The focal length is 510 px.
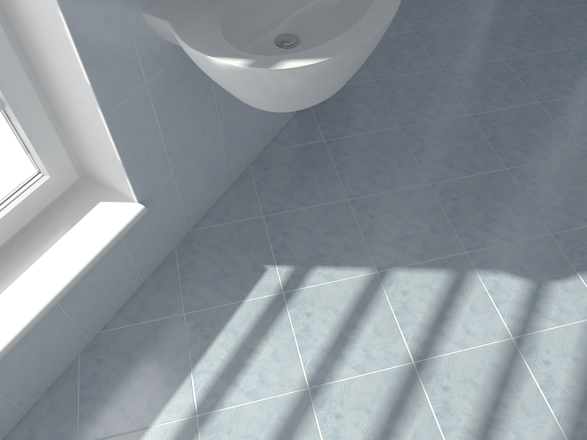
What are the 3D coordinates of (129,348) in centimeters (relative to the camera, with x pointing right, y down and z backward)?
(-51, 40, -159)

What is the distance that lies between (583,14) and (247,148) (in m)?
2.05

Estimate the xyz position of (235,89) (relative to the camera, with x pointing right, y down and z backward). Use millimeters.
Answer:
(-138, -310, -1205)

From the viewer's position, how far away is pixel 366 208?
6.31ft

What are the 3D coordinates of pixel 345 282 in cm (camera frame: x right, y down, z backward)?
(18, 21, -173)

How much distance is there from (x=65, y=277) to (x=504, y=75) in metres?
2.09

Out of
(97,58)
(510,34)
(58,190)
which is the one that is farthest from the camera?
(510,34)

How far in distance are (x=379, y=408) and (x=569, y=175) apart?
1241 millimetres

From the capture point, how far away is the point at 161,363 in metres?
1.56

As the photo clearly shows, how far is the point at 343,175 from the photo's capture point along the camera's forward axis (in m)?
2.03

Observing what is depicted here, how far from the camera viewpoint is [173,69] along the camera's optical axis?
140cm

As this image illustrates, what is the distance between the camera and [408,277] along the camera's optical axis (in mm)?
1741

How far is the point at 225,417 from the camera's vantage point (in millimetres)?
1464

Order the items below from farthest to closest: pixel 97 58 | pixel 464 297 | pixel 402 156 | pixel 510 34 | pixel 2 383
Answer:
1. pixel 510 34
2. pixel 402 156
3. pixel 464 297
4. pixel 2 383
5. pixel 97 58

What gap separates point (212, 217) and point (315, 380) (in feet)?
2.37

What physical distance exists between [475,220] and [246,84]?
112 cm

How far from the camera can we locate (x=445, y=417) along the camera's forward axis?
1460 millimetres

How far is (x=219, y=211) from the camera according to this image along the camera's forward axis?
6.30 ft

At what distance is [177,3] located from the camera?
4.06 ft

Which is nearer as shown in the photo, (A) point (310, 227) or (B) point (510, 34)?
(A) point (310, 227)

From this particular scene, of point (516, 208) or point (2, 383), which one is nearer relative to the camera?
point (2, 383)

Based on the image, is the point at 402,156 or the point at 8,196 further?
the point at 402,156

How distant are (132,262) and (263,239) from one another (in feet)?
1.54
